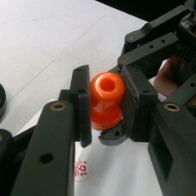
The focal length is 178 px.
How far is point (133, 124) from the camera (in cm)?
8.2
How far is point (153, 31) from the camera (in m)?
0.137
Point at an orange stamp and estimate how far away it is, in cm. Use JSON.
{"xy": [106, 100], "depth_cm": 9.5}
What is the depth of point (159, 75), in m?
0.179
